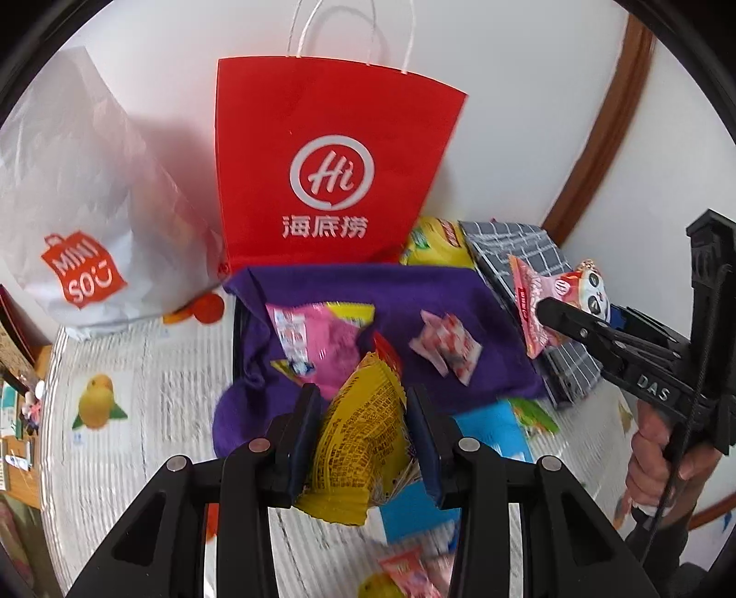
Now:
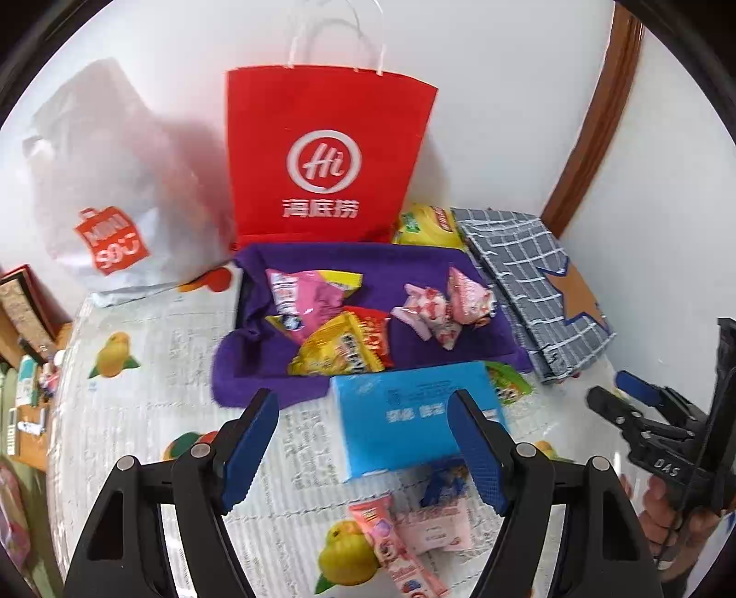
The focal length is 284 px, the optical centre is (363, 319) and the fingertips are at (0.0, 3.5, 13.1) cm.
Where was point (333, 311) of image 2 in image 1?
[349, 353]
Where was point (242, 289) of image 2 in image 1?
[236, 320]
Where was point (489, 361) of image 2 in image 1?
[513, 398]
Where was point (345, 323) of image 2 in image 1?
[374, 369]
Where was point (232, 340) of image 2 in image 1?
[234, 392]
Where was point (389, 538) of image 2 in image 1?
[425, 589]
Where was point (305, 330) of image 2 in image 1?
[319, 376]
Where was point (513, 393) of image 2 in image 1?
[538, 430]
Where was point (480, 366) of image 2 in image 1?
[506, 406]
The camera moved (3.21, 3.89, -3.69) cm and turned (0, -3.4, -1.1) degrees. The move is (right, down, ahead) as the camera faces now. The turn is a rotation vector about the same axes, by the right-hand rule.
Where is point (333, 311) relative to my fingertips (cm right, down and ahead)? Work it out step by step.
Match in image 1: (349, 353)
Lens distortion: small
Without the rotation = (349, 353) rotated by (0, 3.4, 1.1) degrees = (365, 353)
Disparity in y = 353 − 311 = 42 px
Pixels from centre = 353 − 319 = 34 px
Depth = (focal length × move down − pixels from centre × move ahead) / disparity = (284 × 3.89 − 34 × (-3.69)) / 42 = (1104.76 − (-125.46)) / 42 = 1230.22 / 42 = 29.3 cm
Right of the camera = (x − centre x) × depth / focal length = (333 − 363) × 29.3 / 284 = -3.1 cm
Down from the camera = (y − centre y) × depth / focal length = (311 − 319) × 29.3 / 284 = -0.8 cm
From the fingertips = (right, down, depth) − fingertips = (-3.1, -0.8, 29.3) − (0.0, 3.5, 13.1) = (-3.1, -4.3, 16.2) cm
Would closing now pinch that exact spot? no
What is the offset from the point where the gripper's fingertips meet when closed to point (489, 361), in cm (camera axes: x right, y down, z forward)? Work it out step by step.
Match in image 1: (513, 398)
Lens distortion: too large to triangulate
Depth ≈ 28.1 cm
Right of the camera ≈ 13.6 cm
Down from the camera ≈ 4.5 cm
From the fingertips = (right, down, depth) − fingertips = (13.6, 4.5, 28.1) − (0.0, 3.5, 13.1) = (13.6, 1.0, 15.0) cm
Would closing now pinch that exact spot? no
